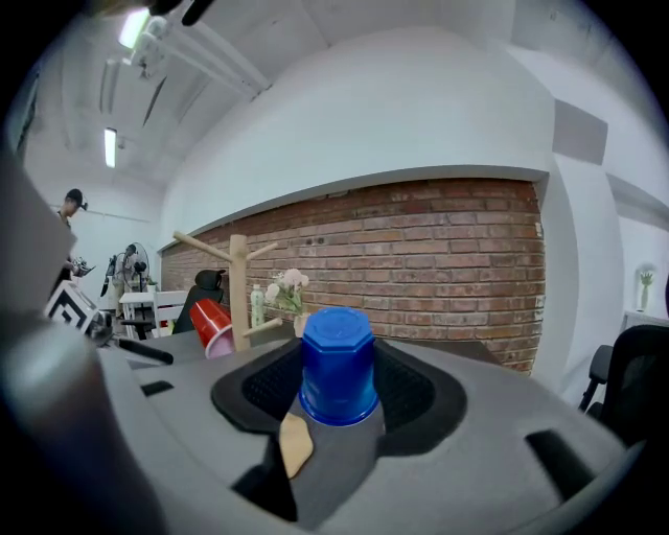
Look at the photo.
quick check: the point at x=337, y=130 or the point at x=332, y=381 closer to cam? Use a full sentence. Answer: Checking the point at x=337, y=130 against the point at x=332, y=381, the one with less depth is the point at x=332, y=381.
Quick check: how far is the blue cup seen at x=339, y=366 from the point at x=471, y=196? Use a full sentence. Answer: The straight-line distance between the blue cup seen at x=339, y=366 and the point at x=471, y=196 is 0.785 m.
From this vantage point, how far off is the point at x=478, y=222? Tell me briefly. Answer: The point at x=478, y=222 is at a depth of 0.500 m.
